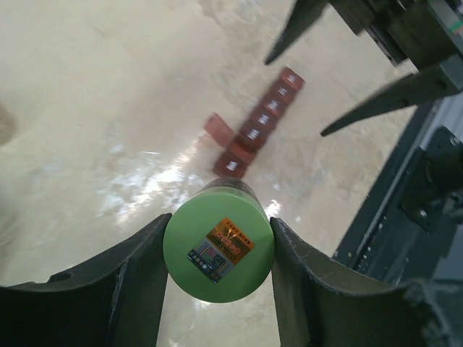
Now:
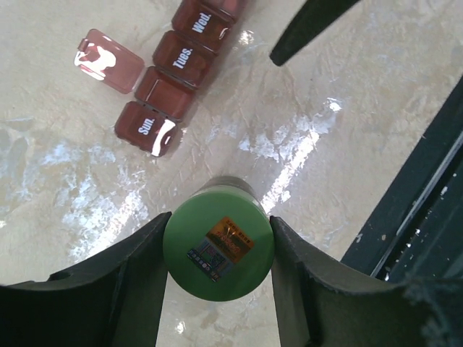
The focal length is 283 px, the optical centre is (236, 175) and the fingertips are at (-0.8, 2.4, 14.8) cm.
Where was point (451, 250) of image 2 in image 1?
[386, 262]
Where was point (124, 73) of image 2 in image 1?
[223, 136]
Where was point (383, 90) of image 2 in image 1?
[346, 167]
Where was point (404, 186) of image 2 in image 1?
[359, 222]
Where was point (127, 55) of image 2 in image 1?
[226, 128]
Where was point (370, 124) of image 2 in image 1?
[341, 184]
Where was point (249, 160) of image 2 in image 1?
[278, 195]
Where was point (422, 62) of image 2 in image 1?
[364, 156]
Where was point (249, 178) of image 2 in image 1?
[278, 206]
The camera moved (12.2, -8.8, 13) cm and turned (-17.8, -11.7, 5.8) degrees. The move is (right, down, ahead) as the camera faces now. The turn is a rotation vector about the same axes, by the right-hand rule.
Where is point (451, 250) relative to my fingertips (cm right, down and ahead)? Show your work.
Same point in image 1: (386, 262)
Lens distortion: small
With the camera's turn undone = (386, 262) rotated by (17.8, 11.7, -5.8) degrees = (467, 157)
Disparity in y = 157 - 250 = -93 px
Pixels from centre = 157 - 175 = -18 px
Depth = (focal length * move down - pixels from centre * move ahead) / disparity = (283 * (-8.8) - (-18) * 13) / (-93) = (-2490.4 - (-234)) / (-93) = -2256.4 / (-93) = 24.3 cm
Right of the camera ~ 18.7 cm
Down from the camera ~ 6.5 cm
Offset = (right, down, depth) - fingertips = (18.7, 6.5, 24.3) - (-0.8, 2.4, 14.8) = (19.5, 4.1, 9.5) cm
Between the fingers? no
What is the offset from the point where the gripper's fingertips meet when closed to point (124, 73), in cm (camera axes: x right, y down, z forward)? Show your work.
Same point in image 1: (223, 136)
Lens distortion: small
With the camera's turn undone = (223, 136) rotated by (17.8, 11.7, -5.8) degrees = (274, 37)
Disparity in x = 274 - 124 = 150 px
Pixels from centre = 274 - 236 = 38 px
Depth = (focal length * move right - pixels from centre * move ahead) / disparity = (283 * 12.2 - 38 * 13) / 150 = (3452.6 - 494) / 150 = 2958.6 / 150 = 19.7 cm
Right of the camera = (x - centre x) * depth / focal length = (124 - 236) * 19.7 / 283 = -7.8 cm
Down from the camera = (y - centre y) * depth / focal length = (73 - 175) * 19.7 / 283 = -7.1 cm
Offset = (right, down, depth) - fingertips = (-7.8, -7.1, 19.7) - (-0.8, 2.4, 14.8) = (-7.0, -9.5, 4.9) cm
Between the fingers? no
